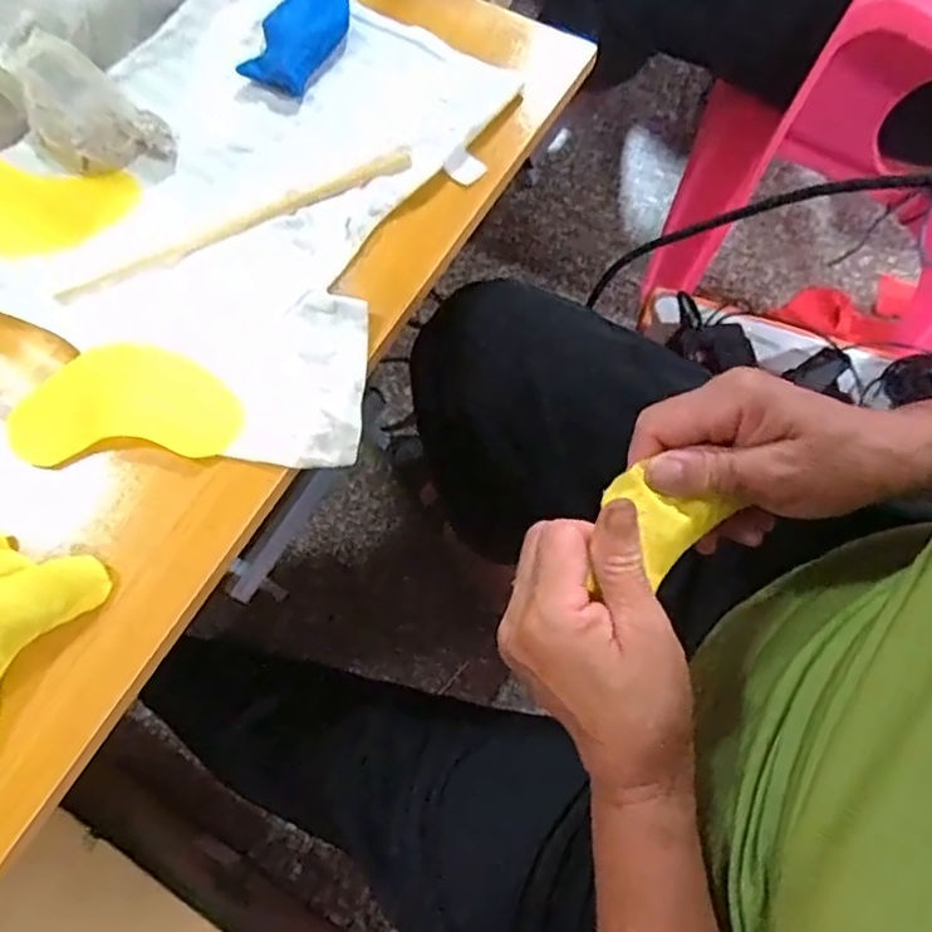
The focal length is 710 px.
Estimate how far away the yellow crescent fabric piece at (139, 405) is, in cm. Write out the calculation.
Opposite edges: (7, 419), (243, 405)
Real size ≈ 13.0 cm
Size in the image = √((243 - 7)² + (419 - 405)²) = 236 px
Distance from the camera = focal length · real size / size in the image = 710 · 13.0 / 236 = 39.1 cm
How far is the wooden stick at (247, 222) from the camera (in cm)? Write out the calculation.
Opposite edges: (53, 297), (409, 154)
Real size ≈ 23.2 cm
Size in the image = √((409 - 53)² + (297 - 154)²) = 384 px
Distance from the camera = focal length · real size / size in the image = 710 · 23.2 / 384 = 42.9 cm
